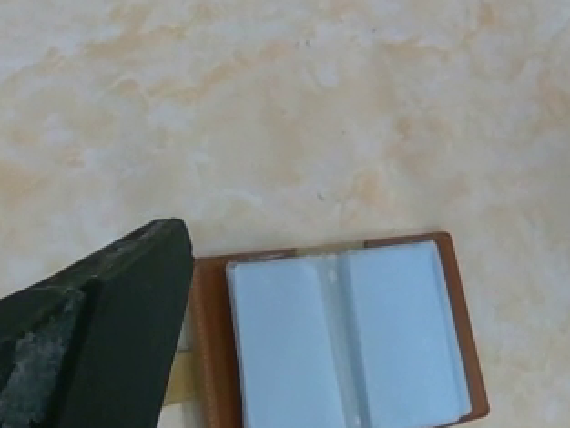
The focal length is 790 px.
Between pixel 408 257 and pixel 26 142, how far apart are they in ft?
0.65

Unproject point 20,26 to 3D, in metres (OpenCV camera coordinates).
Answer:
(-0.121, -0.088, 0.382)

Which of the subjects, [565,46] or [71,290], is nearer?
[71,290]

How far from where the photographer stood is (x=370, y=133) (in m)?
0.45

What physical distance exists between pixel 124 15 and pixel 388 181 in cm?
16.6

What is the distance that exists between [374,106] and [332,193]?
6.2cm

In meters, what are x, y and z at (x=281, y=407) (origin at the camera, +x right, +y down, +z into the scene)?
(0.000, 0.087, 0.373)

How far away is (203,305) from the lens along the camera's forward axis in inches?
14.83

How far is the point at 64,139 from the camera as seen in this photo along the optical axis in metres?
0.38

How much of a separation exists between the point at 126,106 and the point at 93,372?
0.966ft

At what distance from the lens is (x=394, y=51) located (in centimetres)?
46.5

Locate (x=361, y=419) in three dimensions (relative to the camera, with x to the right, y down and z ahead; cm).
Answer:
(3.9, 10.1, 39.6)

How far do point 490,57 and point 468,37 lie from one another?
0.02 meters

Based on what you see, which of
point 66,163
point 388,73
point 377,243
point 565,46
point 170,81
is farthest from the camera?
point 565,46

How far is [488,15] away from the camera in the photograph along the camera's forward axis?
503 millimetres

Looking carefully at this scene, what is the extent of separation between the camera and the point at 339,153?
43.6cm

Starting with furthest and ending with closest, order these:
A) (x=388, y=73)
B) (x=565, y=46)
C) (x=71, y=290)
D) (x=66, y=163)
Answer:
(x=565, y=46) → (x=388, y=73) → (x=66, y=163) → (x=71, y=290)

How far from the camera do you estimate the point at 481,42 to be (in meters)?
0.50

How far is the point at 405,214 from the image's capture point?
44.5 cm

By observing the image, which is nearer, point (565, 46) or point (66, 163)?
point (66, 163)

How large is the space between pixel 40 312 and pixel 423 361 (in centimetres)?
33.7

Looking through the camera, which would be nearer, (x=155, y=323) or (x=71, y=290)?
(x=71, y=290)

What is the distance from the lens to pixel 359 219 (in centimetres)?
43.2
